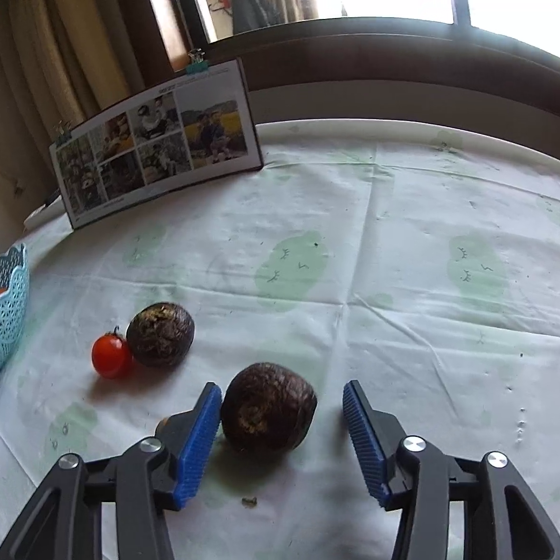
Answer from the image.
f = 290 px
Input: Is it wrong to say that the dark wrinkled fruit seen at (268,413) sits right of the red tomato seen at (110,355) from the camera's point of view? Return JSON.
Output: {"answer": "no"}
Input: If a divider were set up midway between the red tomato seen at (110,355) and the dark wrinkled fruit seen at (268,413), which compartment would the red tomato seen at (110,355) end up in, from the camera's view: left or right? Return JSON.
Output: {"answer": "left"}
